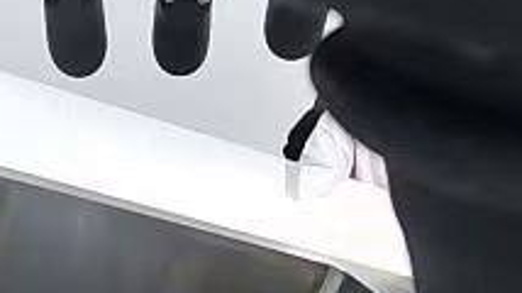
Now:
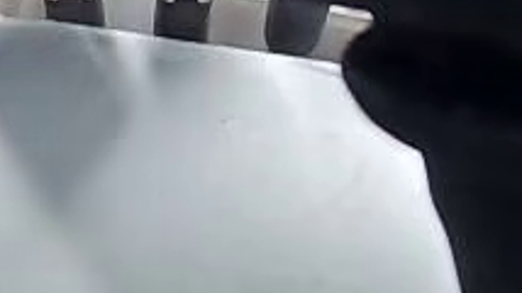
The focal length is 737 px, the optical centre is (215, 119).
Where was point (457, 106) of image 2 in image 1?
on the gripper
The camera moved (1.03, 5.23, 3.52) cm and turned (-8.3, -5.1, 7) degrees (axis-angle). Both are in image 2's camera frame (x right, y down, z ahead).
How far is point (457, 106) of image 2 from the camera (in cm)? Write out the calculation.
Same point in image 1: it moves with the camera, so can't triangulate
Estimated depth ≈ 5.8 cm
